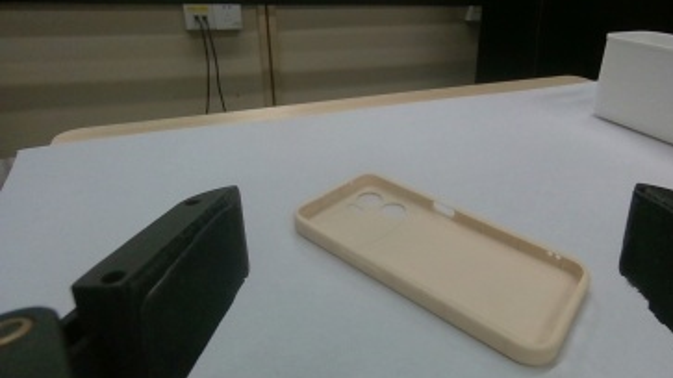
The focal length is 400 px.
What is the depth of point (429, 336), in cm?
18.9
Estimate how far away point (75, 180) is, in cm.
28.7
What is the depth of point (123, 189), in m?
0.281
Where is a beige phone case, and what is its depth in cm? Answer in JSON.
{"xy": [503, 288], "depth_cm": 21.9}
